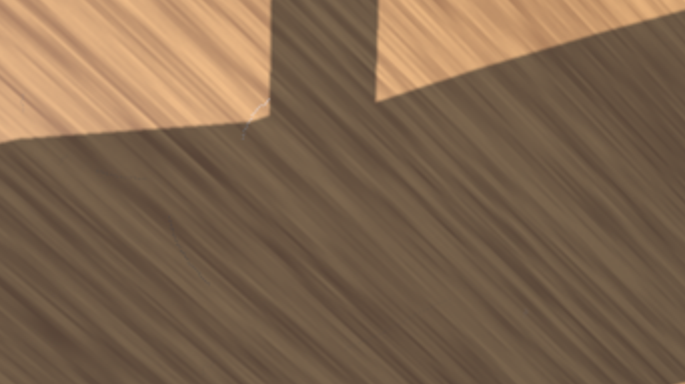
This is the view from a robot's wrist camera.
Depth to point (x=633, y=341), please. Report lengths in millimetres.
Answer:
The range from the camera to point (x=633, y=341) is 158 millimeters.
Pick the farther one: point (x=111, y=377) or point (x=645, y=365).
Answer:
Out of point (x=111, y=377) and point (x=645, y=365), the one further from the camera is point (x=645, y=365).
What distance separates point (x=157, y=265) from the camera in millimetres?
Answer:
The distance from the camera to point (x=157, y=265) comes out to 138 millimeters.
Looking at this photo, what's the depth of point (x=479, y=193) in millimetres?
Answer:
The camera sees point (x=479, y=193) at a depth of 150 millimeters.
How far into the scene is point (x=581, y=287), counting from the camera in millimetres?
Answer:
The estimated depth of point (x=581, y=287) from the camera is 155 millimeters.
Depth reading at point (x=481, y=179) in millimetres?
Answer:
Point (x=481, y=179) lies at roughly 150 millimeters from the camera.
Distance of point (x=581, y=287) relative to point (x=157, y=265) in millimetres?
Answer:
The vector from point (x=157, y=265) to point (x=581, y=287) has a length of 63 millimeters.
